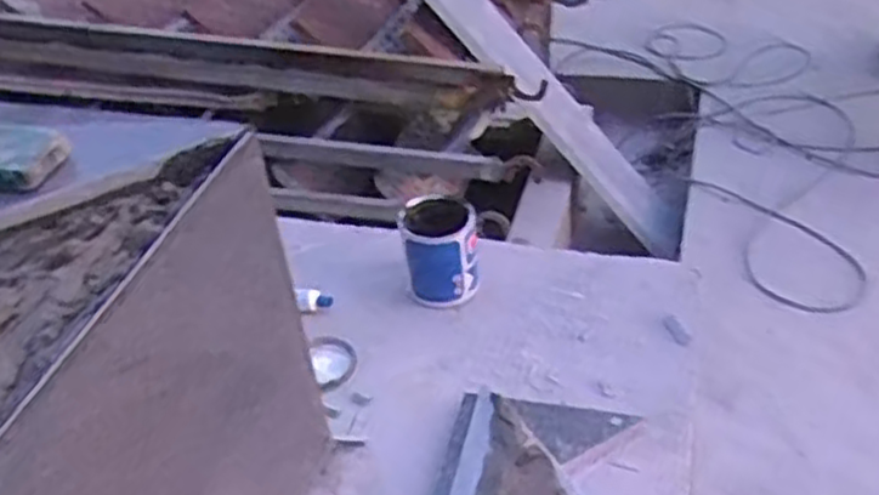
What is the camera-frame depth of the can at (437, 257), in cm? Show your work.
Edge pixels: (437, 194), (437, 307)
True size across the line of sight ≈ 15.4 cm
Size in the image = 307 − 194 = 113 px
Focal length ≈ 890 px
Depth = focal length × true size ÷ size in the image = 890 × 15.4 ÷ 113 = 121.3 cm
